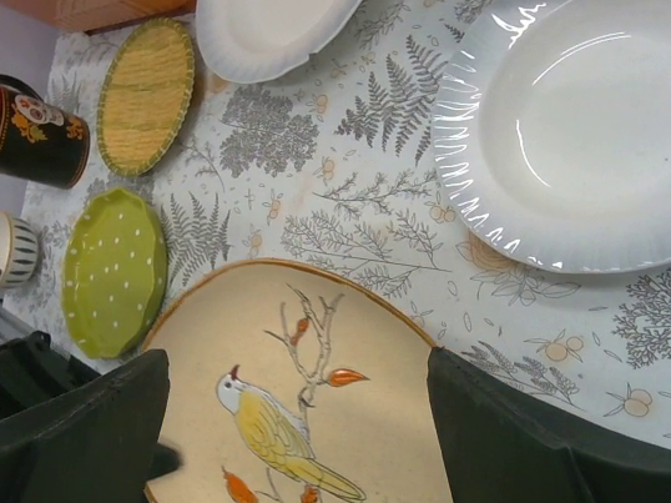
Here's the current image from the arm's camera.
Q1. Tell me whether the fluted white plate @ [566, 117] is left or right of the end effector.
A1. The answer is right.

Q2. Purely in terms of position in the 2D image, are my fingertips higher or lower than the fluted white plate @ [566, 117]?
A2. In the 2D image, the fingertips appear lower than the fluted white plate @ [566, 117].

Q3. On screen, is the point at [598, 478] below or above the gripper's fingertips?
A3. In the image, the point at [598, 478] is below the gripper's fingertips.

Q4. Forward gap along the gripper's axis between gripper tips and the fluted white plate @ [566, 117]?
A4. Looks like 17.9 centimeters.

